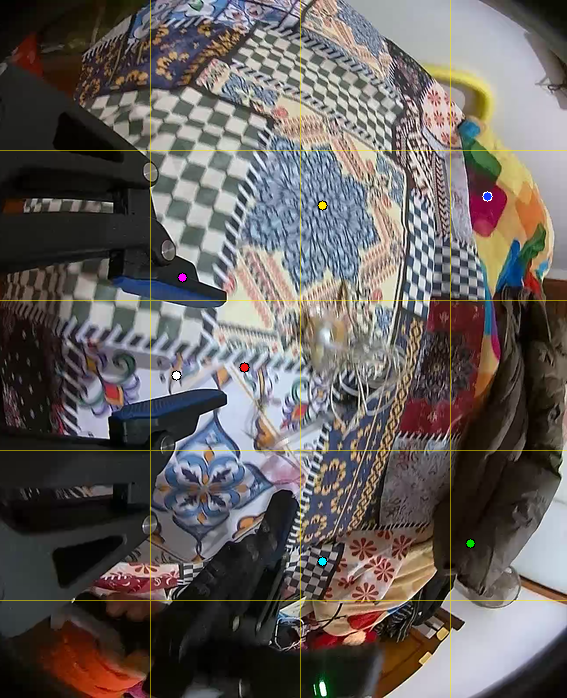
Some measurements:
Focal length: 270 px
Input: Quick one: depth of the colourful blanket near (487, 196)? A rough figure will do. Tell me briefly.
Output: Roughly 35 cm from the viewpoint.
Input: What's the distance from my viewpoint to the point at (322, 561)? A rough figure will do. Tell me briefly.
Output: Looks like 31 cm.
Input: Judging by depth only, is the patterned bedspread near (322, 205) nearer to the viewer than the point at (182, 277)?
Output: No
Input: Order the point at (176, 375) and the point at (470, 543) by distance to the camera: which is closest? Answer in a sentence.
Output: The point at (176, 375) is closest.
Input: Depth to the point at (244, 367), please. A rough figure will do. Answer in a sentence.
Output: Its depth is about 18 cm.
